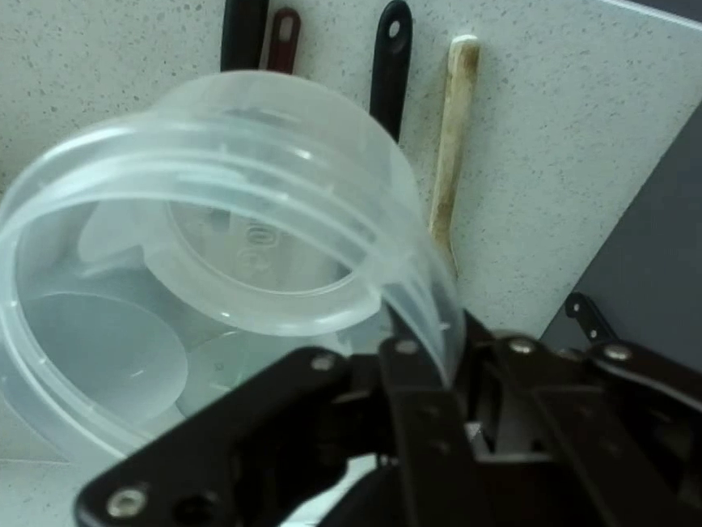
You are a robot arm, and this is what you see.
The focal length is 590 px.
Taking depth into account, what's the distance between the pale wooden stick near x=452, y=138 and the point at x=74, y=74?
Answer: 295 millimeters.
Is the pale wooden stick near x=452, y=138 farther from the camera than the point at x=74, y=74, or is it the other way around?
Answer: The pale wooden stick near x=452, y=138.
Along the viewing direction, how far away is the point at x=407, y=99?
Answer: 477 millimeters.
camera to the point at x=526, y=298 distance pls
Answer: 643 millimeters.
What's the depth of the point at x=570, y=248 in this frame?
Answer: 608 millimeters.
